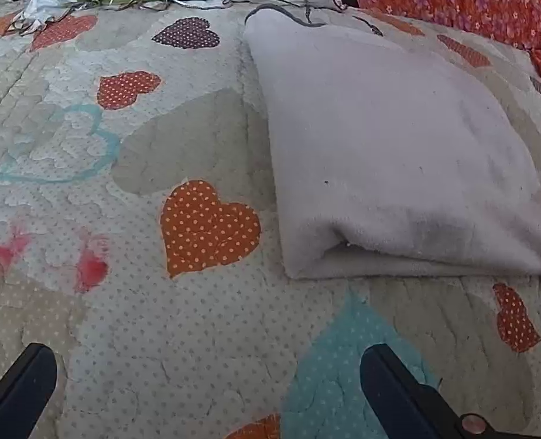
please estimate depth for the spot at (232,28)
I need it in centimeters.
36.2
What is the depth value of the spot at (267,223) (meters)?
0.195
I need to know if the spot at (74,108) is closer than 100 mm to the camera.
No
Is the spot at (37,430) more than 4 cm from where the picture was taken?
Yes
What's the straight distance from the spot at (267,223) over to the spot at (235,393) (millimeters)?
92
